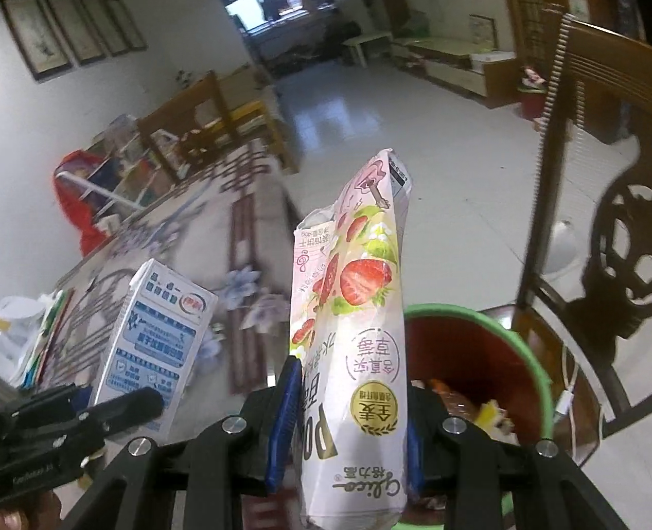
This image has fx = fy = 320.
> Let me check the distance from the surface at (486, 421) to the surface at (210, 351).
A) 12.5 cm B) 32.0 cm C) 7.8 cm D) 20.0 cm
B
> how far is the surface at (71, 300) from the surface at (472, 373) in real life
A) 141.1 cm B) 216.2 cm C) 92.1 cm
C
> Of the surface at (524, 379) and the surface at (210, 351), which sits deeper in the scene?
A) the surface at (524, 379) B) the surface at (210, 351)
B
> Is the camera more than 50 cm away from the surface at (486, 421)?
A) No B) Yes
A
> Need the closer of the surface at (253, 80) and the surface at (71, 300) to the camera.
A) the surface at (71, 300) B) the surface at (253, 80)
A
